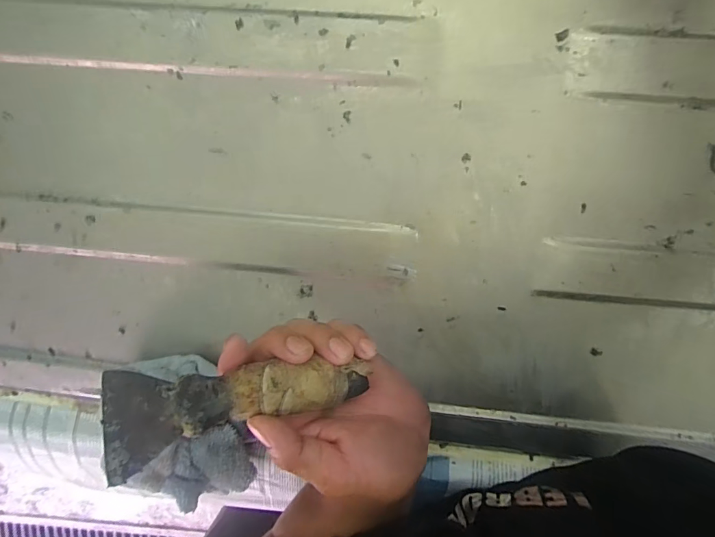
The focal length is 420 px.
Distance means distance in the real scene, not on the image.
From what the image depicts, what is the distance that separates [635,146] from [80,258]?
471 millimetres

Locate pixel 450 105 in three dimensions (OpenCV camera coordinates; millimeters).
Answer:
(71, -125, 323)

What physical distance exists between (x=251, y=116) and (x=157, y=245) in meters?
0.14

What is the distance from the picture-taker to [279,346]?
24.3 centimetres

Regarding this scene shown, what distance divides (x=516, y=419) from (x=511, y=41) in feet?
1.02

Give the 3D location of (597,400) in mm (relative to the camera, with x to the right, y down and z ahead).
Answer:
(214, 117, 378)

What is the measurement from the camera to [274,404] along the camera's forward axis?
22.9cm

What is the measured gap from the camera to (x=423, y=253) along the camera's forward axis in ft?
1.16

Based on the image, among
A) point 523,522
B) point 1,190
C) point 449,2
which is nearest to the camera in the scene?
point 449,2

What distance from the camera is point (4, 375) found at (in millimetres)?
425

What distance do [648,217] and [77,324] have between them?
1.658 feet

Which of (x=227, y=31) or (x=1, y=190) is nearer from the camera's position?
(x=227, y=31)

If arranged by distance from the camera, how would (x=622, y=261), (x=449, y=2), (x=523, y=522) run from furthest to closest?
(x=523, y=522)
(x=622, y=261)
(x=449, y=2)

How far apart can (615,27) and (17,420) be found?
636 millimetres

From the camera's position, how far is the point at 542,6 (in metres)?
0.31

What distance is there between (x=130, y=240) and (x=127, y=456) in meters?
0.22

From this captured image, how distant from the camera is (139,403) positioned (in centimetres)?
21.8

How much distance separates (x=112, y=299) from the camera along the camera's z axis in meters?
0.39

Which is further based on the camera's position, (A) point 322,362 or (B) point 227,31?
(B) point 227,31

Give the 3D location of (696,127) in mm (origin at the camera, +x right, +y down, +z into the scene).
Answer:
(254, -106, 318)

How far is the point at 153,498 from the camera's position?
228.6 centimetres

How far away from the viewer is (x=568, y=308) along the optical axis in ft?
1.16

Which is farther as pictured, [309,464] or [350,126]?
[350,126]
